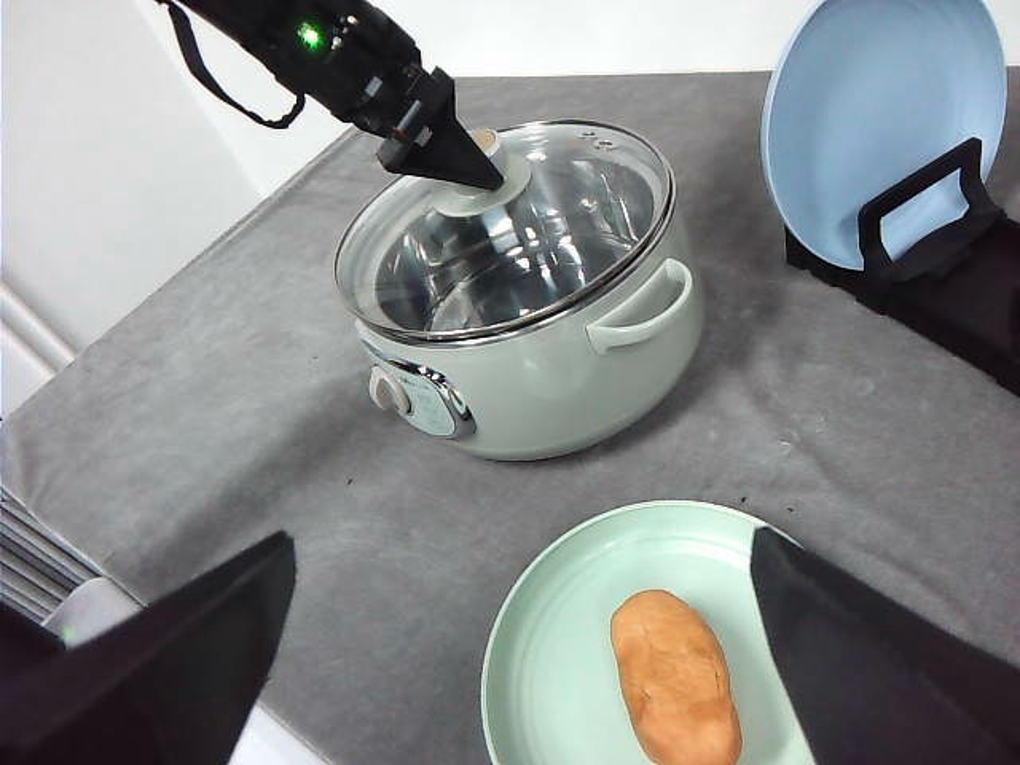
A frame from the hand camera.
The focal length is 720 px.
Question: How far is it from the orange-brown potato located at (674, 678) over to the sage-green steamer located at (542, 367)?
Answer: Roughly 7.3 inches.

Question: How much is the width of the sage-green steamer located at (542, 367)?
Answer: The sage-green steamer located at (542, 367): about 8.5 inches.

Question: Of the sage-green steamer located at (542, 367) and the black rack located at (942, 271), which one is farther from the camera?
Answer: The black rack, it's more distant.

